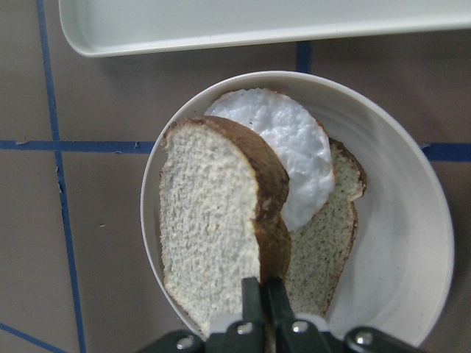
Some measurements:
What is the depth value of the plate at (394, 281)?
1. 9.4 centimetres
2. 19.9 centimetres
2.

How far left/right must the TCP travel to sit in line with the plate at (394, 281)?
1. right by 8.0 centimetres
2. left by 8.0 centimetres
1.

